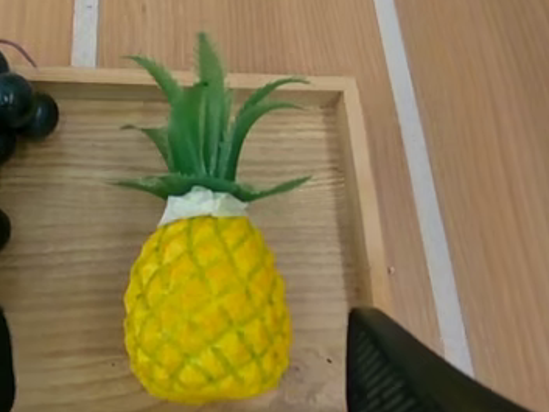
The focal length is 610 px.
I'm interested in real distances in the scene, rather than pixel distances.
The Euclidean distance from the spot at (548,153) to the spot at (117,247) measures 225 mm.
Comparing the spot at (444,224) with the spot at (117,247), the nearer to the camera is the spot at (117,247).
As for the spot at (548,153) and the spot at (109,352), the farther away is the spot at (548,153).
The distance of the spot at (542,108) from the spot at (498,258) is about 96 mm.
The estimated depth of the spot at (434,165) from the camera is 304 mm.
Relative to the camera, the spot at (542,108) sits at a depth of 330 mm.
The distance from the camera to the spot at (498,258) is 292 mm.
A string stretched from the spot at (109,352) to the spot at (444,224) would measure 163 mm.
